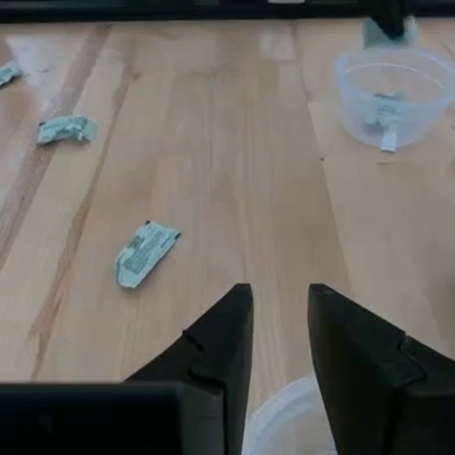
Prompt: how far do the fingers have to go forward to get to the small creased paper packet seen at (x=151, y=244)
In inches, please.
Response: approximately 6.5 inches

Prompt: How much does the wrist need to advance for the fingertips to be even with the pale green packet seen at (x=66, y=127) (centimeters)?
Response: approximately 28.4 centimeters

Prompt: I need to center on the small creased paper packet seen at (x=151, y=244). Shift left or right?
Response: left

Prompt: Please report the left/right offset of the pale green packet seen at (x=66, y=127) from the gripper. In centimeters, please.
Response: 16.7 centimeters to the left

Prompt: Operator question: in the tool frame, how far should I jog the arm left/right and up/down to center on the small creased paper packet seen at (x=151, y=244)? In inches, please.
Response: 2.8 inches to the left, then 2.1 inches down

